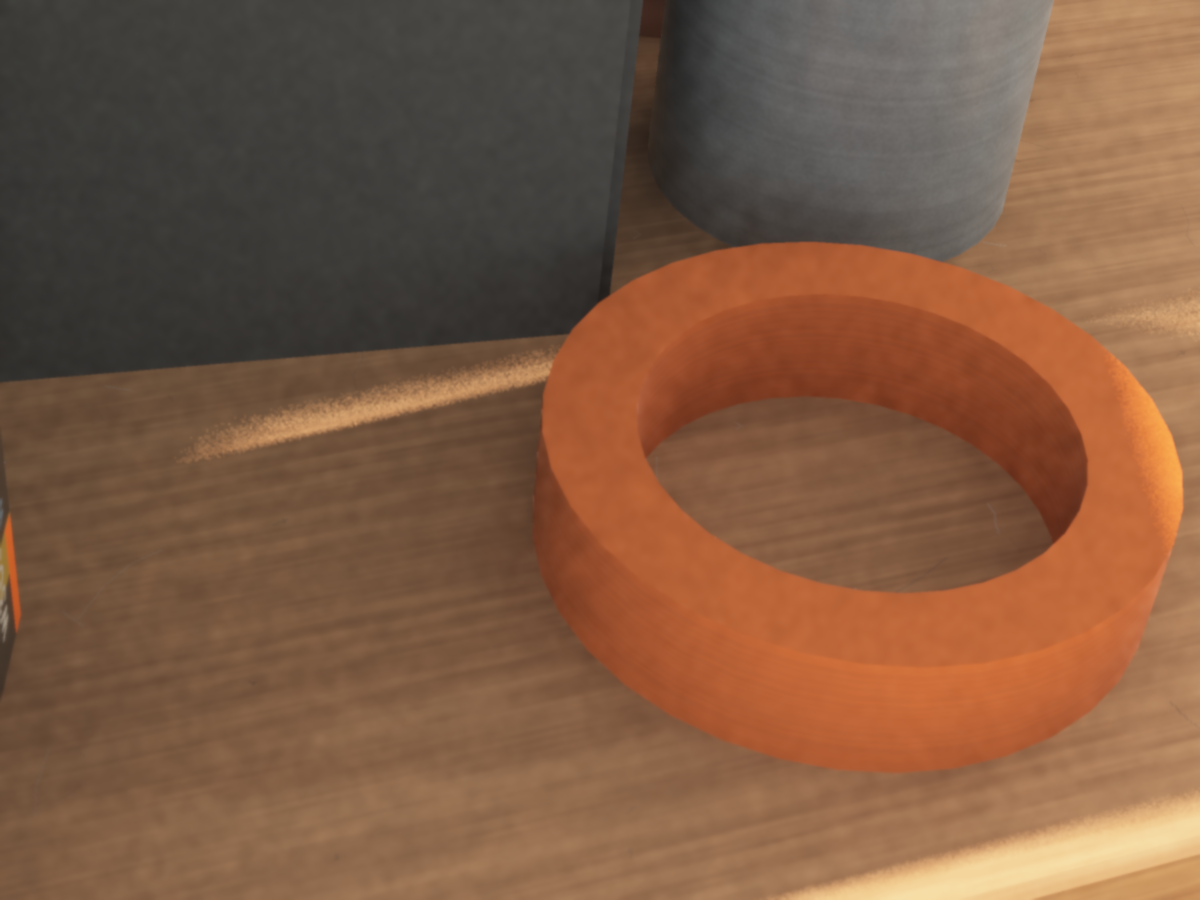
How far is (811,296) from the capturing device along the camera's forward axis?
1.371 ft

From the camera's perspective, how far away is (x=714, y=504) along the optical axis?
0.41 m

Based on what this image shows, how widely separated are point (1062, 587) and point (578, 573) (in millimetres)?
77

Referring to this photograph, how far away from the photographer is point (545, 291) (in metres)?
0.43

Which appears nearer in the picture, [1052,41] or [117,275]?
[117,275]

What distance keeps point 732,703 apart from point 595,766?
0.92 inches

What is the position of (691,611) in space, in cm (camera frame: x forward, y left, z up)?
(35.5, -1.4, -2.5)

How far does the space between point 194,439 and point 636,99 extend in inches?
5.70

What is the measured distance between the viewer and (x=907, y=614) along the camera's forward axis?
1.175 feet

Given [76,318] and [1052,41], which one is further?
[1052,41]

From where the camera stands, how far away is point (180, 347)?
422mm

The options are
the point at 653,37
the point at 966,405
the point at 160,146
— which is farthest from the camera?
the point at 653,37

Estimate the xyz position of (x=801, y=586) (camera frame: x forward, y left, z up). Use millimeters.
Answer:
(361, -31, -21)

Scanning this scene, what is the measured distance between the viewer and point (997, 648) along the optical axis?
35.4 centimetres

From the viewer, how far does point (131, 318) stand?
41.5 cm

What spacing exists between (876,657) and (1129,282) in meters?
0.15

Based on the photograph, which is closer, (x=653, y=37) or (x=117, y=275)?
(x=117, y=275)

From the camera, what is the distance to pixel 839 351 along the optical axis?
1.400 ft

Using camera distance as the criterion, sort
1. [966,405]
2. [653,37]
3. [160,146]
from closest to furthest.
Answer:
1. [160,146]
2. [966,405]
3. [653,37]

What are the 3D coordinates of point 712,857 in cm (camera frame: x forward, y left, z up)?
(35.0, -1.7, -6.1)

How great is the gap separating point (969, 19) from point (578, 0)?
8.0 centimetres

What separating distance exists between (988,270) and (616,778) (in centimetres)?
15.9

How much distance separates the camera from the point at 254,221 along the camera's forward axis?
0.41m
